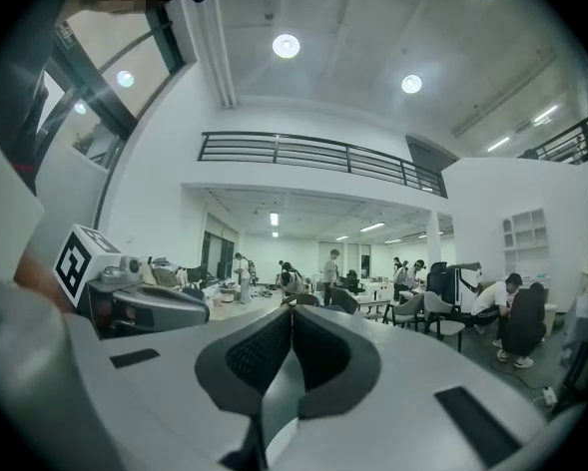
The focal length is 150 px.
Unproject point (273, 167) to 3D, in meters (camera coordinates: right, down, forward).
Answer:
(-0.412, -1.348, 2.812)

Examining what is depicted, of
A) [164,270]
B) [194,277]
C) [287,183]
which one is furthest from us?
[287,183]

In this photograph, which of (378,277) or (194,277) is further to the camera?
(378,277)

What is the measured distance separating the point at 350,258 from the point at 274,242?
4.026m

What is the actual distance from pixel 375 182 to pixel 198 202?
4.220 metres

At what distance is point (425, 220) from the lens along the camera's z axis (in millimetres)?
3433

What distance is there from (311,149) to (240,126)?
1.984 m

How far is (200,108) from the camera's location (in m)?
2.505

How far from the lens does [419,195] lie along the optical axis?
323.8cm

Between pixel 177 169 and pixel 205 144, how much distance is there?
1.069m

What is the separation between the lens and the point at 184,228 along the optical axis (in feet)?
9.331

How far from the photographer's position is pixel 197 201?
3.250 m

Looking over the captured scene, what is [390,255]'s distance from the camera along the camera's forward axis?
300.68 inches

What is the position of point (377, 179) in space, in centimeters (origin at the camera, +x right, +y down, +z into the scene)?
(192.2, -127.9, 309.5)

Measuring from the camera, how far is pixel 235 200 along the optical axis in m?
4.045

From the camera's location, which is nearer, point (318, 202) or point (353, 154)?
point (353, 154)

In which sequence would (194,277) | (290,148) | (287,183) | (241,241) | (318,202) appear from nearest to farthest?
(194,277)
(287,183)
(290,148)
(318,202)
(241,241)

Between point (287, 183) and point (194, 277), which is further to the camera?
point (287, 183)

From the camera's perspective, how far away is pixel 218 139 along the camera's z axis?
117.35 inches

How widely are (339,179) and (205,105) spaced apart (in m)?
3.706

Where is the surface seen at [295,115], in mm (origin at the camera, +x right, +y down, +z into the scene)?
(64, -3341, 3538)

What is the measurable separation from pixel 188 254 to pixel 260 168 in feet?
8.216

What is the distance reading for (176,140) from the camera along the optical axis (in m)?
2.109
